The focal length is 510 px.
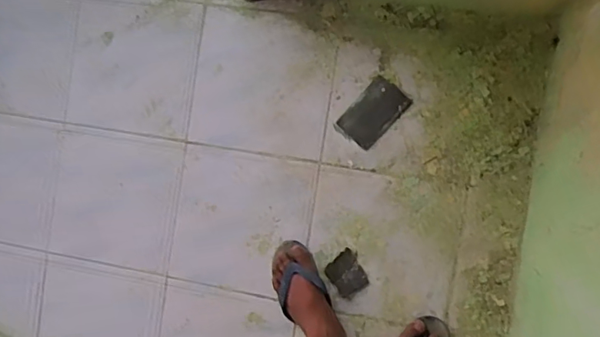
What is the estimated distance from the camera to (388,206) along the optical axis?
3.373 ft

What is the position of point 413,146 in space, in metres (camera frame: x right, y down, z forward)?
(0.227, -0.044, 1.017)

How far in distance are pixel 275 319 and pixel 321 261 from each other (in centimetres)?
15.9

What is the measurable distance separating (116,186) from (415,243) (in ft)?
2.118

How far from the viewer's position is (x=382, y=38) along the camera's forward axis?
3.326 feet

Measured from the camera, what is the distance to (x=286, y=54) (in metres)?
1.053

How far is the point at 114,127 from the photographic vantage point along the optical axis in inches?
43.08

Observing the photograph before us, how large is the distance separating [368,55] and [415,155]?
0.727ft

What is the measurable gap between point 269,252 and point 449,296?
0.376 metres

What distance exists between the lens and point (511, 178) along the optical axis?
0.988 metres

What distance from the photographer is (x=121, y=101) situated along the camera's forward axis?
108.7 centimetres

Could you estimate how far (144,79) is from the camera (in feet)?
3.570

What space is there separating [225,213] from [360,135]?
330mm

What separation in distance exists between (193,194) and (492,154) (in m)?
0.619

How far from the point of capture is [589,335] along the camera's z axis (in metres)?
0.643

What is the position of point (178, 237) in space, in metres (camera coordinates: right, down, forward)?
(-0.263, 0.148, 1.097)

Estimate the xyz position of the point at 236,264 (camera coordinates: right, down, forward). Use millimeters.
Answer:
(-135, 204, 1082)

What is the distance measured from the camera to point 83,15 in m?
1.083

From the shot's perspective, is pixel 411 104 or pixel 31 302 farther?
pixel 31 302

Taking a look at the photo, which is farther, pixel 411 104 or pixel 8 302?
pixel 8 302
